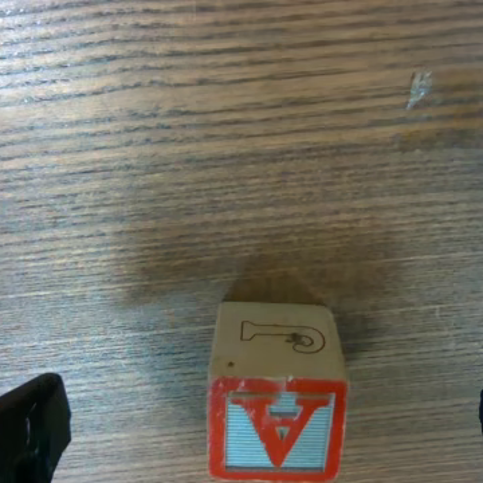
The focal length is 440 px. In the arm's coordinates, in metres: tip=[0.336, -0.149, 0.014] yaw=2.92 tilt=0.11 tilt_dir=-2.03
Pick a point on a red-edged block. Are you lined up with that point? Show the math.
Red-edged block: pixel (250, 393)
Spot straight below the gripper: (279, 396)
Offset right in the picture ~ -0.006 m
Offset up in the picture ~ 0.004 m
Picture right, in the arm's axes = (cos(yaw), sin(yaw)) = (cos(2.92), sin(2.92)) = (-0.976, 0.220)
Picture up, in the arm's axes = (-sin(yaw), cos(yaw)) = (-0.220, -0.976)
Move = offset right * picture right + offset up * picture up = -0.006 * (-0.976, 0.220) + 0.004 * (-0.220, -0.976) = (0.005, -0.005) m
Target = tip + move = (0.336, -0.149) + (0.005, -0.005) = (0.341, -0.154) m
Distance to move = sqrt(0.005**2 + (-0.005)**2) = 0.007 m
Lined up (within 0.02 m)? 0.007 < 0.02, so yes
